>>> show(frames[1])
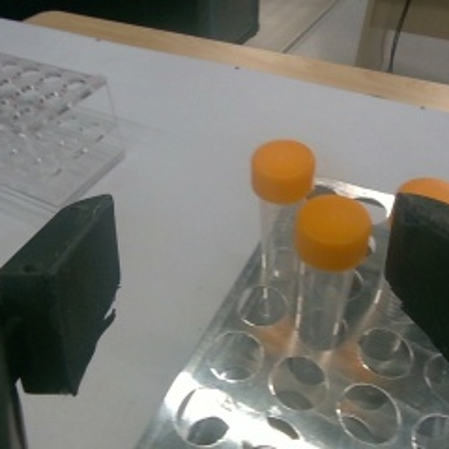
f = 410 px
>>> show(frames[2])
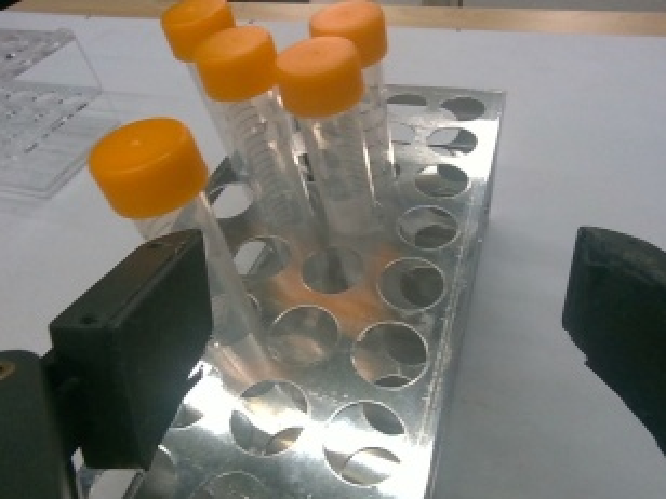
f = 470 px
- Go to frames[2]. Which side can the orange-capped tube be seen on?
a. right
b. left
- b. left
